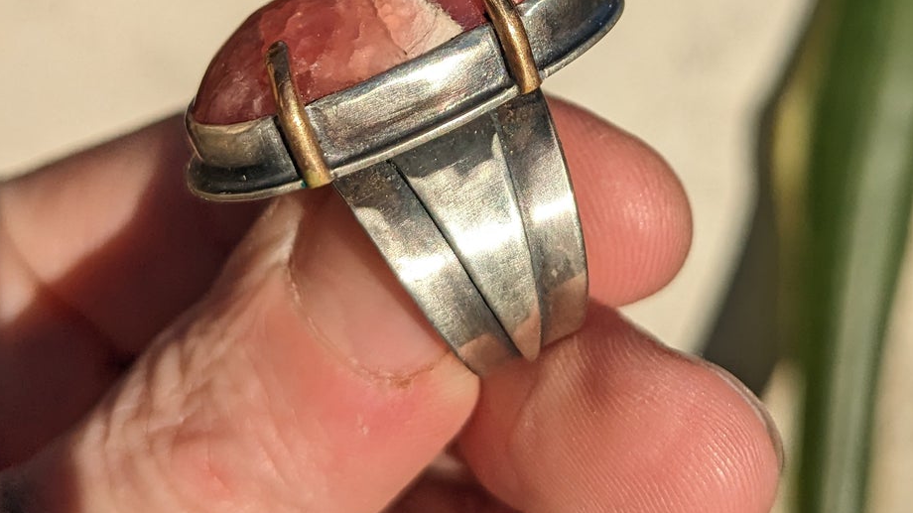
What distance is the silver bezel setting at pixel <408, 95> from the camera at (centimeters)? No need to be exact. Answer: 12 cm
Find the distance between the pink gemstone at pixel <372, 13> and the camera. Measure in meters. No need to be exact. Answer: 0.13 m
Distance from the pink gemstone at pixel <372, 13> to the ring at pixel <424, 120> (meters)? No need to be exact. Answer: 0.01 m
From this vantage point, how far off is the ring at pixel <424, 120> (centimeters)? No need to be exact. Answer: 12 cm
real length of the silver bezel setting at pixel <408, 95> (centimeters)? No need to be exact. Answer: 3 cm
